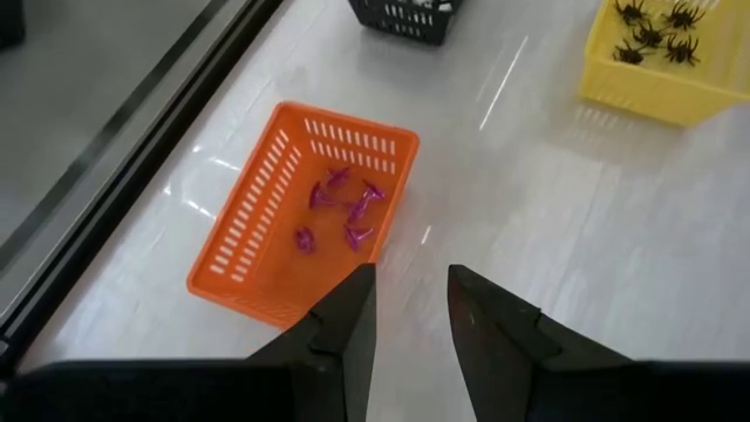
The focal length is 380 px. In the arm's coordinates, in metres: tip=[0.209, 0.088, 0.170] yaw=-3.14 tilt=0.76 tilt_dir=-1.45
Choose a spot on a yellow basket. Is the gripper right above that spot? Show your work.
Yellow basket: at (675, 93)
Spot straight below the gripper: (420, 339)
Offset right in the picture: about 0.190 m
Offset up in the picture: about 0.163 m
Picture right, in the arm's axes = (cos(yaw), sin(yaw)) = (cos(-3.14), sin(-3.14)) = (-1.000, -0.002)
Picture up, in the arm's axes = (-sin(yaw), cos(yaw)) = (0.002, -1.000)
Move = offset right * picture right + offset up * picture up = 0.190 * (-1.000, -0.002) + 0.163 * (0.002, -1.000) = (-0.190, -0.163) m
Goal = tip + move = (0.209, 0.088) + (-0.190, -0.163) = (0.019, -0.075) m
Distance to move = sqrt((-0.190)^2 + (-0.163)^2) = 0.250 m
Lined up (within 0.02 m)? 0.250 >= 0.02, so no
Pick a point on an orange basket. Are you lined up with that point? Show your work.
Orange basket: at (253, 274)
Spot straight below the gripper: (420, 339)
Offset right in the picture: about -0.127 m
Offset up in the picture: about 0.048 m
Picture right, in the arm's axes = (cos(yaw), sin(yaw)) = (cos(-3.14), sin(-3.14)) = (-1.000, -0.002)
Picture up, in the arm's axes = (-sin(yaw), cos(yaw)) = (0.002, -1.000)
Move = offset right * picture right + offset up * picture up = -0.127 * (-1.000, -0.002) + 0.048 * (0.002, -1.000) = (0.127, -0.048) m
Goal = tip + move = (0.209, 0.088) + (0.127, -0.048) = (0.336, 0.040) m
Distance to move = sqrt(0.127^2 + (-0.048)^2) = 0.136 m
Lined up (within 0.02 m)? 0.136 >= 0.02, so no
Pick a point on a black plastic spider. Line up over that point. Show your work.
Black plastic spider: at (683, 18)
Spot straight below the gripper: (420, 339)
Offset right in the picture: about 0.245 m
Offset up in the picture: about 0.270 m
Picture right, in the arm's axes = (cos(yaw), sin(yaw)) = (cos(-3.14), sin(-3.14)) = (-1.000, -0.002)
Picture up, in the arm's axes = (-sin(yaw), cos(yaw)) = (0.002, -1.000)
Move = offset right * picture right + offset up * picture up = 0.245 * (-1.000, -0.002) + 0.270 * (0.002, -1.000) = (-0.244, -0.270) m
Goal = tip + move = (0.209, 0.088) + (-0.244, -0.270) = (-0.035, -0.182) m
Distance to move = sqrt((-0.244)^2 + (-0.270)^2) = 0.364 m
Lined up before moving (within 0.02 m)? 0.364 >= 0.02, so no
